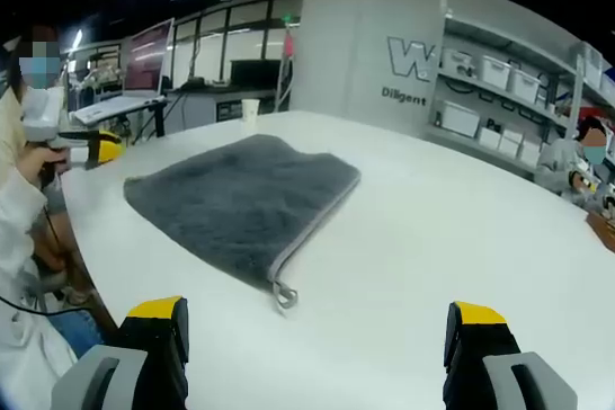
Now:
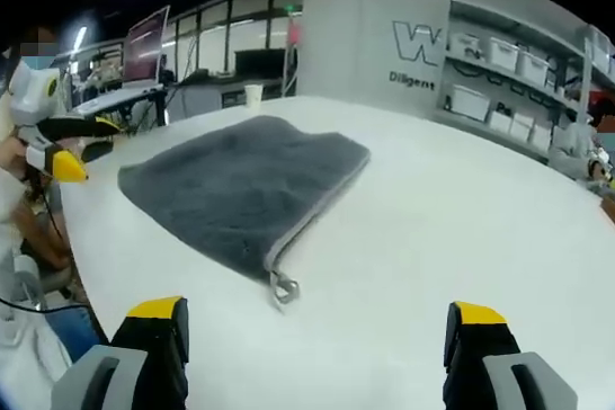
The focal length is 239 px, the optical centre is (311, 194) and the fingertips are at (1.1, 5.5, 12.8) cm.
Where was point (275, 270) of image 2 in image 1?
[277, 281]
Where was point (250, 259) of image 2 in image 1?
[255, 271]
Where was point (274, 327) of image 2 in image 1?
[276, 332]
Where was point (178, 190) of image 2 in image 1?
[183, 205]
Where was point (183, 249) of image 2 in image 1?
[190, 259]
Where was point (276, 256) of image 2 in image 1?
[278, 269]
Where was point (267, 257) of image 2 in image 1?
[270, 269]
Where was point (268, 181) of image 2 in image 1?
[268, 200]
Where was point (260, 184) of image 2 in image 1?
[261, 203]
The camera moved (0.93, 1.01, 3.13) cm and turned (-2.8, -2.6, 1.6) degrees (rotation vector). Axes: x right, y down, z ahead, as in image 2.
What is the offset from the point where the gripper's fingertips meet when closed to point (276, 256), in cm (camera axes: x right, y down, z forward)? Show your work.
Same point in image 1: (278, 269)
Lens distortion: small
With the camera's turn undone = (278, 269) rotated by (2.8, 2.6, -1.6) degrees = (291, 257)
Disparity in x = 291 - 276 = 15 px
Pixels from centre = 291 - 311 = -20 px
Depth = (focal length * move right - pixels from centre * move ahead) / disparity = (239 * 0.93 - (-20) * 3.13) / 15 = (222.27 - (-62.6)) / 15 = 284.87 / 15 = 19.0 cm
Right of the camera: about -2.8 cm
Down from the camera: about 5.1 cm
From the fingertips = (right, down, depth) - fingertips = (-2.8, 5.1, 19.0) - (1.1, 5.5, 12.8) = (-3.9, -0.4, 6.2) cm
Would the fingertips close on that exact spot? no
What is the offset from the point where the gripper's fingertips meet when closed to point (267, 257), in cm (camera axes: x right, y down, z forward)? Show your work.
Same point in image 1: (270, 269)
Lens distortion: small
With the camera's turn undone = (270, 269) rotated by (2.8, 2.6, -1.6) degrees = (283, 257)
Disparity in x = 283 - 267 = 16 px
Pixels from centre = 283 - 311 = -28 px
Depth = (focal length * move right - pixels from centre * move ahead) / disparity = (239 * 0.93 - (-28) * 3.13) / 16 = (222.27 - (-87.64)) / 16 = 309.91 / 16 = 19.4 cm
Right of the camera: about -3.7 cm
Down from the camera: about 5.3 cm
From the fingertips = (right, down, depth) - fingertips = (-3.7, 5.3, 19.4) - (1.1, 5.5, 12.8) = (-4.8, -0.2, 6.6) cm
Would the fingertips close on that exact spot? no
